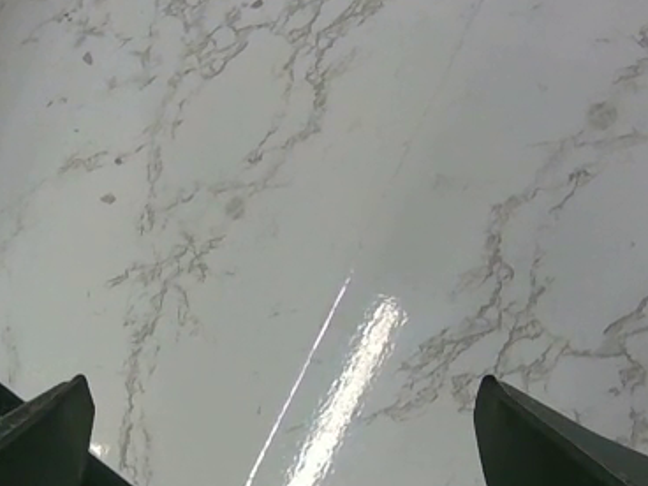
How far apart, point to point, are pixel (356,395) and pixel (291,483)?
A) 415 millimeters
B) 110 millimeters
C) 214 millimeters
D) 57 millimeters
D) 57 millimeters
Range to pixel (213,22)?
A) 723 millimeters
B) 432 millimeters
B) 432 millimeters
How far away from the viewer does pixel (217,32) sit?
A) 72 millimeters
B) 131 millimeters
C) 237 millimeters
D) 430 millimeters
D) 430 millimeters
200 millimeters: is pixel (423,215) farther than that from the camera?
A) Yes
B) No
A) Yes
What is the direct line distance between pixel (217,32) and pixel (213,22)?
8 millimeters
